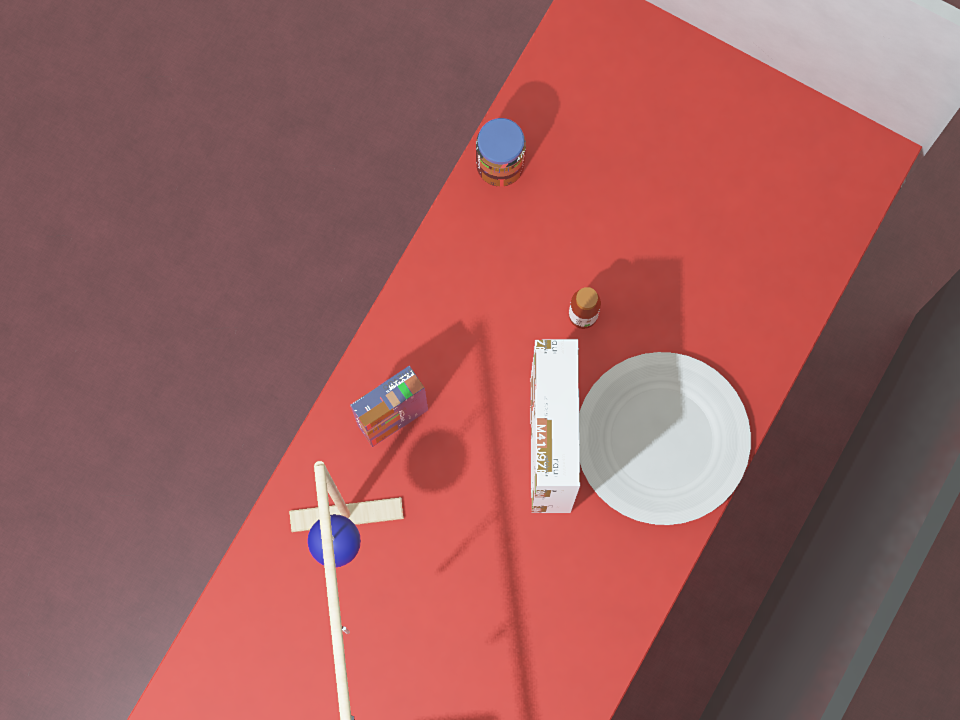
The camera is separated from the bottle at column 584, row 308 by 2.7 meters.
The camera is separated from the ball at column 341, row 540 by 2.4 meters.
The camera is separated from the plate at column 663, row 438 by 2.8 meters.
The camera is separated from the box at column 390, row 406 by 2.6 meters.
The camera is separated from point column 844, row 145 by 2.9 meters.
